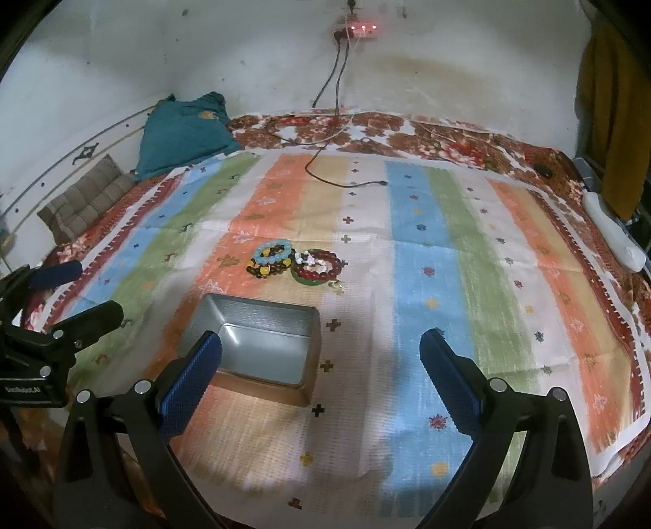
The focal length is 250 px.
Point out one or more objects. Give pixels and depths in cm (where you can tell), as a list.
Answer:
- green bangle [303,280]
- floral bedspread [448,147]: 74.5 cm

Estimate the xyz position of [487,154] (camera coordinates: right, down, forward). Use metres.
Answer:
(0.600, -0.413, 0.710)

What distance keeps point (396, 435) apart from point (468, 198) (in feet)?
1.832

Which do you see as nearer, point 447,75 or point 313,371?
point 313,371

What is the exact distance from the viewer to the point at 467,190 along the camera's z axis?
1.867 ft

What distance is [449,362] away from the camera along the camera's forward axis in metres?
0.082

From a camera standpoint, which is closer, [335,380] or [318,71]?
[335,380]

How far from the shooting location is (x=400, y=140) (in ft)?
2.541

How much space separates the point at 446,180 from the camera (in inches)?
23.78

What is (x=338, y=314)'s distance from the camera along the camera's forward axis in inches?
12.78

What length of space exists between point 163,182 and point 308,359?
0.736 meters

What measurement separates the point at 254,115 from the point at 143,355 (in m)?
1.056

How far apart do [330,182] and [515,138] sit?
93.3 centimetres

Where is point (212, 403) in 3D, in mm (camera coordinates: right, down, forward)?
(-126, 154, 231)

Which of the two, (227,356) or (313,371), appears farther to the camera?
(227,356)

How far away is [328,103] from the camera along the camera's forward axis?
901mm

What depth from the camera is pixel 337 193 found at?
1.772ft

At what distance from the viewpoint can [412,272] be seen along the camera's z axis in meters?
0.370
